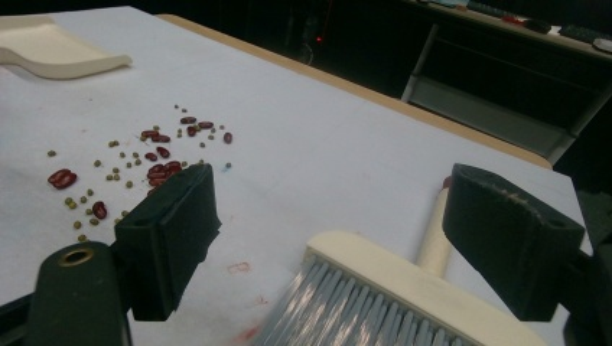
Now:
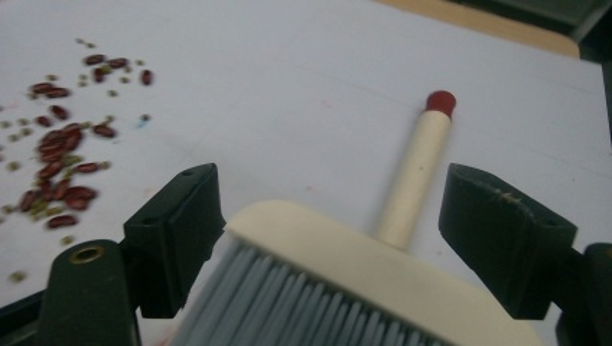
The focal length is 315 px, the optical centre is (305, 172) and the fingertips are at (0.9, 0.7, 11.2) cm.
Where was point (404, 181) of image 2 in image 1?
[432, 236]
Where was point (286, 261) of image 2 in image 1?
[354, 275]
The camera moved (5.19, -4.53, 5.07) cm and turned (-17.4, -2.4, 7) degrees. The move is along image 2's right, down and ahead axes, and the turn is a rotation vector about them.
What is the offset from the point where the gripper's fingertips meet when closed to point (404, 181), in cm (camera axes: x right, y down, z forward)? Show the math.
In image 1: (432, 236)
Lens distortion: small
With the camera's turn undone = (432, 236) rotated by (17.4, 2.4, -7) degrees = (448, 123)
Disparity in y = 123 − 181 = -58 px
Pixels from centre = 123 − 172 = -49 px
Depth = (focal length × move down − pixels from centre × move ahead) ÷ disparity = (315 × (-4.53) − (-49) × 5.07) ÷ (-58) = (-1426.95 − (-248.43)) ÷ (-58) = -1178.52 ÷ (-58) = 20.3 cm
Right of the camera = (x − centre x) × depth ÷ focal length = (404 − 305) × 20.3 ÷ 315 = 6.4 cm
Down from the camera = (y − centre y) × depth ÷ focal length = (181 − 172) × 20.3 ÷ 315 = 0.6 cm
Offset = (right, down, depth) − fingertips = (6.4, 0.6, 20.3) − (0.9, 0.7, 11.2) = (5.5, -0.1, 9.1) cm
Between the fingers? no
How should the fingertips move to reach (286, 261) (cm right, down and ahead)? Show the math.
In image 1: (354, 275)
Lens distortion: small
With the camera's turn undone = (354, 275) rotated by (17.4, 2.4, -7) degrees = (371, 169)
Disparity in y = 169 − 261 = -92 px
Pixels from centre = 169 − 172 = -3 px
Depth = (focal length × move down − pixels from centre × move ahead) ÷ disparity = (315 × (-4.53) − (-3) × 5.07) ÷ (-92) = (-1426.95 − (-15.21)) ÷ (-92) = -1411.74 ÷ (-92) = 15.3 cm
Right of the camera = (x − centre x) × depth ÷ focal length = (286 − 305) × 15.3 ÷ 315 = -0.9 cm
Down from the camera = (y − centre y) × depth ÷ focal length = (261 − 172) × 15.3 ÷ 315 = 4.3 cm
Offset = (right, down, depth) − fingertips = (-0.9, 4.3, 15.3) − (0.9, 0.7, 11.2) = (-1.8, 3.6, 4.1) cm
Between the fingers? no
